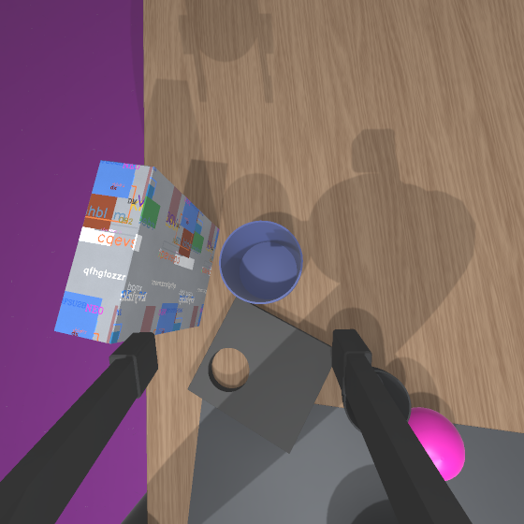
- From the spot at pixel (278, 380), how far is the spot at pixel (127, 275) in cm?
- 22.7 centimetres
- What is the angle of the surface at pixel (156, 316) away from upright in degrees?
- 0 degrees
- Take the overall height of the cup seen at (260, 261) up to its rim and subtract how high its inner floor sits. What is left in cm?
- 7.8 centimetres
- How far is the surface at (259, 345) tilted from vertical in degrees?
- 90 degrees
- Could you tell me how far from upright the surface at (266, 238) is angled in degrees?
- 7 degrees
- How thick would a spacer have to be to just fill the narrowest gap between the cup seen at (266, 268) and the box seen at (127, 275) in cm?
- 3.3 centimetres
